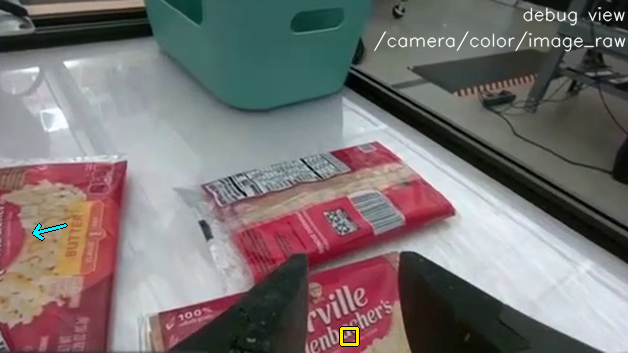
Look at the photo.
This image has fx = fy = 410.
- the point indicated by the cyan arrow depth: 235 mm
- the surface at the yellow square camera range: 196 mm
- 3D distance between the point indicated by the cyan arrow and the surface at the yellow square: 189 mm
